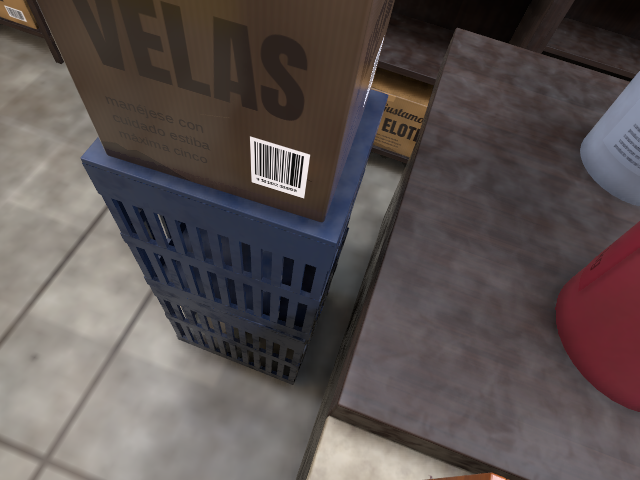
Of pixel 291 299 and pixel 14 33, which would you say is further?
pixel 14 33

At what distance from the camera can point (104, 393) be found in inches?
50.22

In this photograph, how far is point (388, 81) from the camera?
1.544 m

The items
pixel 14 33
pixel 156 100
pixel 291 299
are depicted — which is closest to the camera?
pixel 156 100

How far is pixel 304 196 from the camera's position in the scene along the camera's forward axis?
575 mm

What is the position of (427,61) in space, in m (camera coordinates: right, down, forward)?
(0.361, -0.599, 1.434)

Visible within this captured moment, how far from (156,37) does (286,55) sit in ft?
0.454

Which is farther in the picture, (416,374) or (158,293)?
(158,293)

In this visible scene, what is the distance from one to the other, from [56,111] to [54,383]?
3.809 ft

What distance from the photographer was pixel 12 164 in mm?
1653

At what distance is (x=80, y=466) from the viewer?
1.175 m

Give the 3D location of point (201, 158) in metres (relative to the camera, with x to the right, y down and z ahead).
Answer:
(-0.159, -0.109, 0.572)

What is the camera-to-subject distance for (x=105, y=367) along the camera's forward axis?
1313 millimetres

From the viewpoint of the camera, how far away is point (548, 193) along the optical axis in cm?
80.8

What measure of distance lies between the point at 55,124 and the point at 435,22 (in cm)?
156.6

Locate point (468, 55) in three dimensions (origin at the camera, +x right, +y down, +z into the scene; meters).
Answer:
(0.349, -0.434, 1.005)

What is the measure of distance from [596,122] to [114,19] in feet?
3.129

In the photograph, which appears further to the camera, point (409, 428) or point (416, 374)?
point (416, 374)

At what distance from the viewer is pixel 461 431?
569 mm

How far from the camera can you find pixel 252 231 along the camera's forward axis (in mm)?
649

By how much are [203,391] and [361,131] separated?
3.192 ft

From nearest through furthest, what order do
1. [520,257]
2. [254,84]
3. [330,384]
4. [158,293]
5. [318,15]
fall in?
[318,15] < [254,84] < [520,257] < [158,293] < [330,384]

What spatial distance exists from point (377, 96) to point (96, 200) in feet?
4.171
